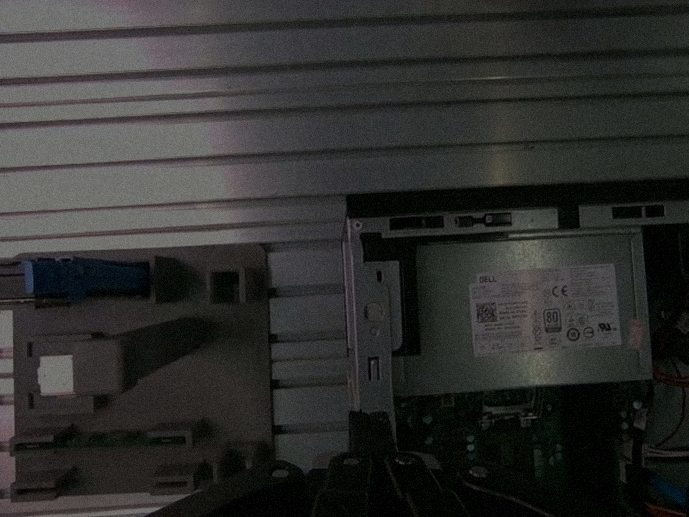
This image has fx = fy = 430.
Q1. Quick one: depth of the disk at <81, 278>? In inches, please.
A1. 9.6 inches

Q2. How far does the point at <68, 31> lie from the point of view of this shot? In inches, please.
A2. 14.8 inches

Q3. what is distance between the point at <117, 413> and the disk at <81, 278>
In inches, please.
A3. 6.7 inches

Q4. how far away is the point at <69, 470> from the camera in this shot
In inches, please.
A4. 13.8 inches

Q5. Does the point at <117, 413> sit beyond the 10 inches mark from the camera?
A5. Yes

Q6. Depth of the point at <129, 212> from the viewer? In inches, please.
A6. 14.7 inches

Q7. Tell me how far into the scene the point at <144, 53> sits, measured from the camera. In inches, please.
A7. 14.8 inches

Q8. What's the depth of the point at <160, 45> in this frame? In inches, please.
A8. 14.8 inches

